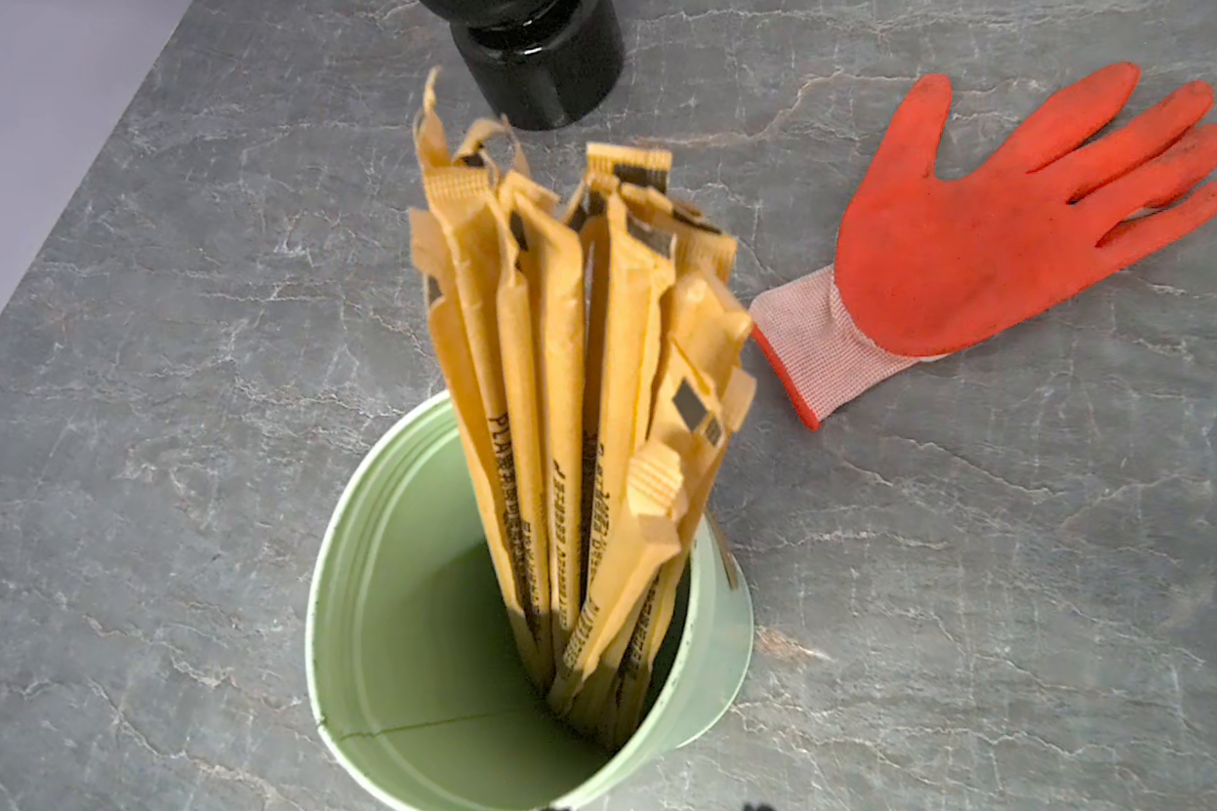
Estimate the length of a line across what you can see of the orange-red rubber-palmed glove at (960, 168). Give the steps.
Actual size ~ 13.0 cm
Opposite edges: (917, 83), (1036, 314)
Apparent size = sqrt((1036 - 917)**2 + (314 - 83)**2) = 260 px
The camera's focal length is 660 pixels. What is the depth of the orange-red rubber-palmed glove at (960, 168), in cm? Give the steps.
Distance from the camera = focal length * actual size / apparent size = 660 * 13.0 / 260 = 33.0 cm
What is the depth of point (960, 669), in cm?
27.3
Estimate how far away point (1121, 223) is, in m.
0.297
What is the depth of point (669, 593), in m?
0.167
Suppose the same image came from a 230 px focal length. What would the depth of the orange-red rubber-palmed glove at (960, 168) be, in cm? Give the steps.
Distance from the camera = focal length * actual size / apparent size = 230 * 13.0 / 260 = 11.5 cm
